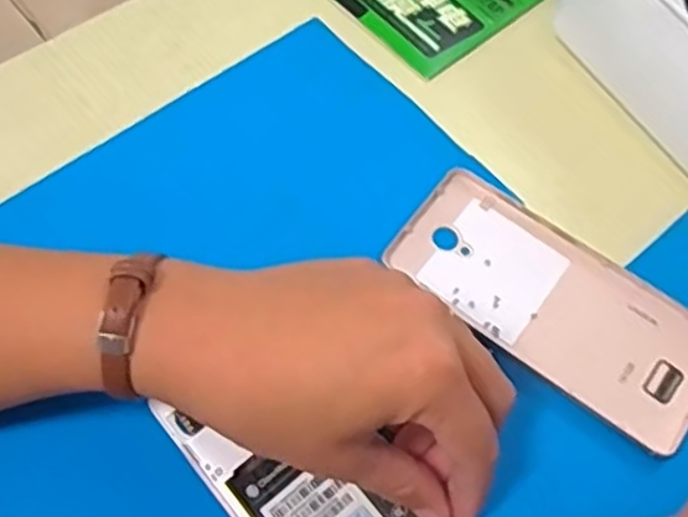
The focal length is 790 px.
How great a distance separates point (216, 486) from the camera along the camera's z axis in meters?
0.316

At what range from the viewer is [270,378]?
26.1cm

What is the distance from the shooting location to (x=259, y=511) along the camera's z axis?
1.043 feet

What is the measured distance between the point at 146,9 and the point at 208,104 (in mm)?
74

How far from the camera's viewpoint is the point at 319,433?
10.61 inches

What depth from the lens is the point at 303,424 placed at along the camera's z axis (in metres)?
0.268

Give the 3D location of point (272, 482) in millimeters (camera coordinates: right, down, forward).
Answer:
(-30, 92, 322)

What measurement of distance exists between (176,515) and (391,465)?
3.61 inches

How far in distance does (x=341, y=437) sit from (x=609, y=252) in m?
0.191

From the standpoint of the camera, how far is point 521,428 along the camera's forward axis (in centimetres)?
35.4

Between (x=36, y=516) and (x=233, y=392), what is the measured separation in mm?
119

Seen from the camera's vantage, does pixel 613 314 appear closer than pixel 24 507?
No

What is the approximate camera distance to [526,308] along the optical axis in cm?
37.8

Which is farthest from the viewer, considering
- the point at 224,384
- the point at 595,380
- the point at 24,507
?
the point at 595,380

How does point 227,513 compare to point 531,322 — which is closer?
point 227,513

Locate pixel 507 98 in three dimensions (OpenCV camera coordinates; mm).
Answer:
(87, -87, 438)

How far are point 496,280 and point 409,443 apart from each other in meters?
0.094

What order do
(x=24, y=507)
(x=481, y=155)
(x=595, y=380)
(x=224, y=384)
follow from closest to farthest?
(x=224, y=384) → (x=24, y=507) → (x=595, y=380) → (x=481, y=155)

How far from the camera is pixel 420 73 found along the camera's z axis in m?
0.435

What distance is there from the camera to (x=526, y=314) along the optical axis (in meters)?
0.377

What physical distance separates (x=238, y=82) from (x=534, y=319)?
0.642 ft

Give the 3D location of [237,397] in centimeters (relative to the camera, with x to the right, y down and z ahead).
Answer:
(-3.6, 4.7, 26.4)
